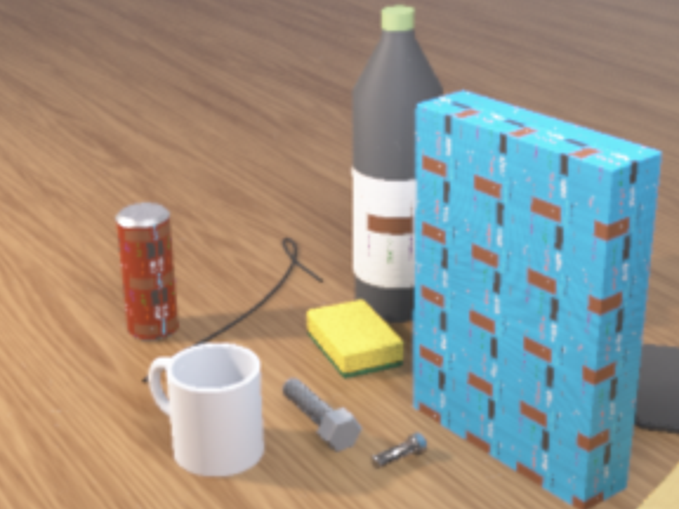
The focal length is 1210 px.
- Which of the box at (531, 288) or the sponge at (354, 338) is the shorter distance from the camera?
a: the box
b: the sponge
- a: the box
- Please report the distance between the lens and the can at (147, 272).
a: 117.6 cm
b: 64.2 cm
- a: 117.6 cm
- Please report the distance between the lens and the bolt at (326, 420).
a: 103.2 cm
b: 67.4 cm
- a: 103.2 cm
